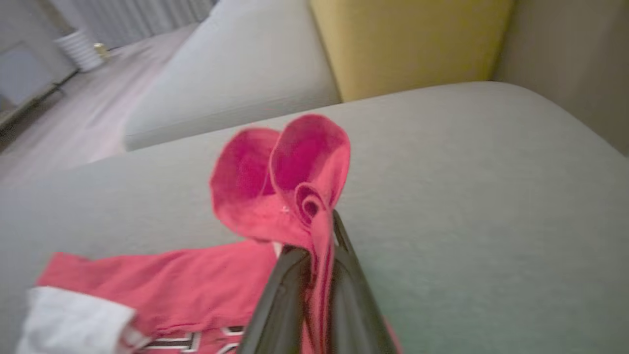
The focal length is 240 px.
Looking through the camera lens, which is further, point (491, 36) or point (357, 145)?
point (491, 36)

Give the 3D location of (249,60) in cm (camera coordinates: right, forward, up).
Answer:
(-17.5, 64.5, 36.7)

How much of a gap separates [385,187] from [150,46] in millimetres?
3577

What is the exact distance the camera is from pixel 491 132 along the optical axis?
0.970 ft

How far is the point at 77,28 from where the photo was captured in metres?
2.545

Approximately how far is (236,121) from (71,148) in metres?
1.524

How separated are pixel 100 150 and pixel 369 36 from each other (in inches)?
60.76

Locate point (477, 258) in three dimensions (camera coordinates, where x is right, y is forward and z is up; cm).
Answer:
(13.7, 20.1, -5.3)

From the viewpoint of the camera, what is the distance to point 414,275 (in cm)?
20.1

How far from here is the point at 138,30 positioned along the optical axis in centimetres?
304.3

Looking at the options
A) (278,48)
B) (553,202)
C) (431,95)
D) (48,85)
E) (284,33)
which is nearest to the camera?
(553,202)

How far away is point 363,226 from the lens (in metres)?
0.236

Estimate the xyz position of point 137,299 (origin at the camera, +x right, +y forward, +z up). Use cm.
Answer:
(-15.6, 20.7, -9.0)

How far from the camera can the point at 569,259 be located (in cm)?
18.8

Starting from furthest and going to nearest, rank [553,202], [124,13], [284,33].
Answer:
[124,13] > [284,33] > [553,202]

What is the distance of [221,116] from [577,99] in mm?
659

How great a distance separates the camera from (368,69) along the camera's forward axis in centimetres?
46.7

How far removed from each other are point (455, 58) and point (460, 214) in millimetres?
377

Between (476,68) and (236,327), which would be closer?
(236,327)

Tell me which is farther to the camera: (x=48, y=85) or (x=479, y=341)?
(x=48, y=85)

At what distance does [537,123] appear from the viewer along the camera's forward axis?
299mm

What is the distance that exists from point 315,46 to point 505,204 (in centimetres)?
67.8

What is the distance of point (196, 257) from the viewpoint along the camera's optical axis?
0.225m
